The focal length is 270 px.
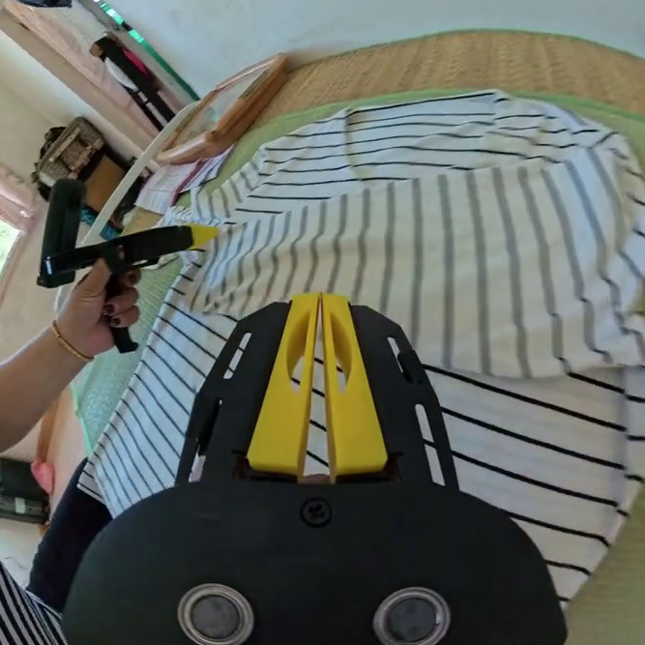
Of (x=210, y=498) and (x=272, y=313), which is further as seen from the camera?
(x=272, y=313)

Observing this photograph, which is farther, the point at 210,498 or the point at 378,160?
the point at 378,160

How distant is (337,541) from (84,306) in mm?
311

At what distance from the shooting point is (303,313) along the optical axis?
10.4 centimetres

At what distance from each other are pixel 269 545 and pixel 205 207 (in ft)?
1.50

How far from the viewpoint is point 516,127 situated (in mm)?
192

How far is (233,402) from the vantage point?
0.07m

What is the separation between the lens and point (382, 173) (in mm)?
251

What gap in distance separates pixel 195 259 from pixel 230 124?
1.130 feet

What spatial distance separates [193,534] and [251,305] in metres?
0.24

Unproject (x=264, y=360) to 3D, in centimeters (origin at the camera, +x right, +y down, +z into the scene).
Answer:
(-1.8, 1.2, 8.4)

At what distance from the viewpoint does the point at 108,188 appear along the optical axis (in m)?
1.55

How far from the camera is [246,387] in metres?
0.08

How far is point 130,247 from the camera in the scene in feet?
0.76

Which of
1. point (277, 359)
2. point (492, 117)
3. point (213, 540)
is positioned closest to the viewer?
point (213, 540)

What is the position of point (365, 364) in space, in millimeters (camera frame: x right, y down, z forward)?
(13, 13, 85)

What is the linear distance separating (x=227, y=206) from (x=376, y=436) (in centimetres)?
40.3

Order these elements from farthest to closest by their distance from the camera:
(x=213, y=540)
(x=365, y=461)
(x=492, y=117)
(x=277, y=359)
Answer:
1. (x=492, y=117)
2. (x=277, y=359)
3. (x=365, y=461)
4. (x=213, y=540)

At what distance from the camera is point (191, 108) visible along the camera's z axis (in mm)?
680

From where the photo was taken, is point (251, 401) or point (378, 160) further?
point (378, 160)

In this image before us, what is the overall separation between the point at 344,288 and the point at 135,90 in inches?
47.22

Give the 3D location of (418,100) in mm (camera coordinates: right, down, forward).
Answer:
(131, -294, 274)

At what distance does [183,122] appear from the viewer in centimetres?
65.5
